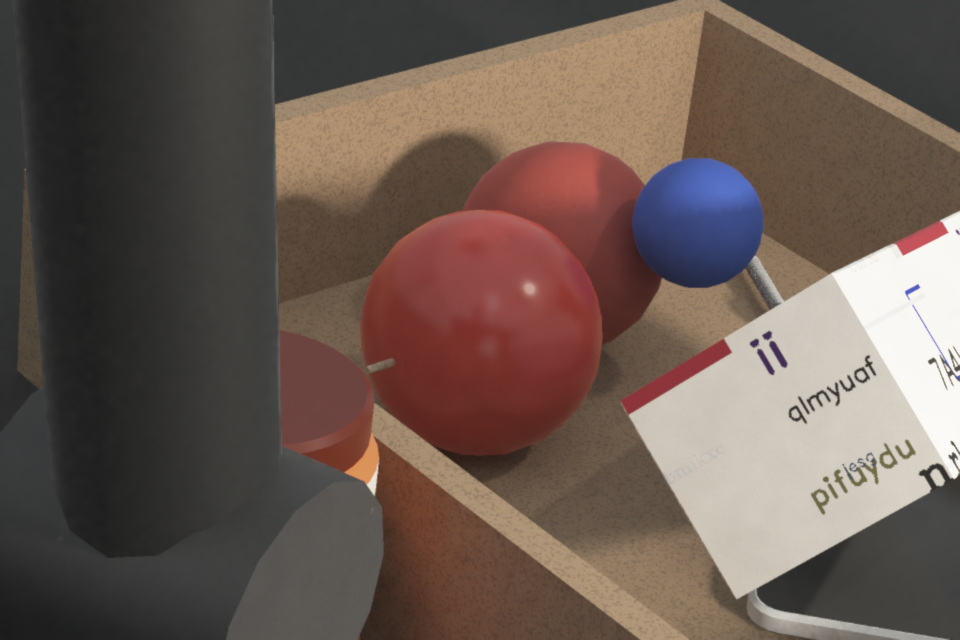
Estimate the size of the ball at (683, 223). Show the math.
True span ≈ 4.2 cm
Opposite edges: (633, 223), (763, 223)
Span in pixels = 763 - 633 = 130 px
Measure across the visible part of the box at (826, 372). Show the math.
True span ≈ 6.5 cm
Opposite edges: (786, 300), (901, 507)
Span in pixels = √((901 - 786)² + (507 - 300)²) = 237 px
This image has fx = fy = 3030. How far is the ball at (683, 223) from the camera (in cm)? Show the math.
Distance = focal length × true span / span in pixels = 3030 × 4.2 / 130 = 97.9 cm
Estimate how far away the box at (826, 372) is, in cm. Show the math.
Distance = focal length × true span / span in pixels = 3030 × 6.5 / 237 = 83.1 cm
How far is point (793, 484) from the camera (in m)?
0.842
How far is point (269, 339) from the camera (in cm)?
56.2
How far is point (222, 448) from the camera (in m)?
0.563
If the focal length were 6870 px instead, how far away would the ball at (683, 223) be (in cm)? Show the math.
Distance = focal length × true span / span in pixels = 6870 × 4.2 / 130 = 222.0 cm
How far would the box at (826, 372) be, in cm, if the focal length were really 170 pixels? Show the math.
Distance = focal length × true span / span in pixels = 170 × 6.5 / 237 = 4.7 cm
